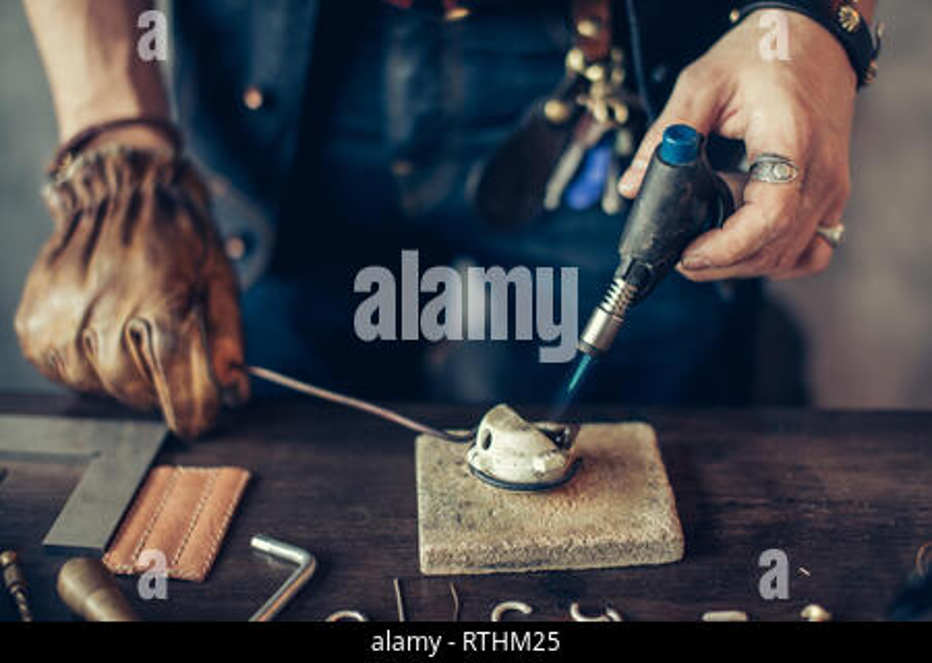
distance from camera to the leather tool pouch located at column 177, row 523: 62.8 centimetres
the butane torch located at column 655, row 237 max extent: 14.1 centimetres
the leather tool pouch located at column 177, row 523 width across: 5.1 centimetres
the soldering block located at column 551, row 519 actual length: 11.8 centimetres
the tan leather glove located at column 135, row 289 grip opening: 11.3 centimetres
